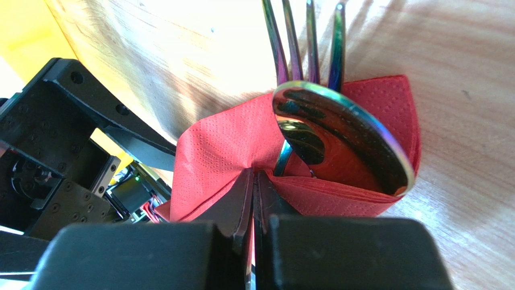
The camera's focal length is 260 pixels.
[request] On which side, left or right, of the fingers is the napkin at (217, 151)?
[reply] left
